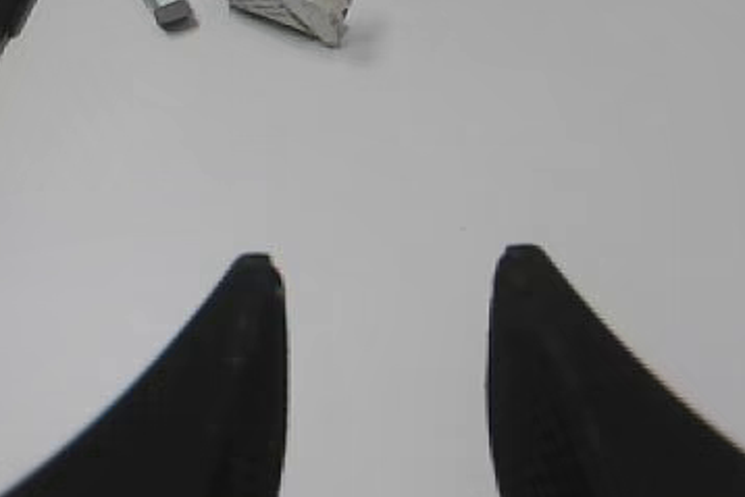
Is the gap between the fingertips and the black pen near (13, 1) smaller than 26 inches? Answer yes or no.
yes

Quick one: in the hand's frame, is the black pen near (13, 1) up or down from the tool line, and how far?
down 2.7 inches

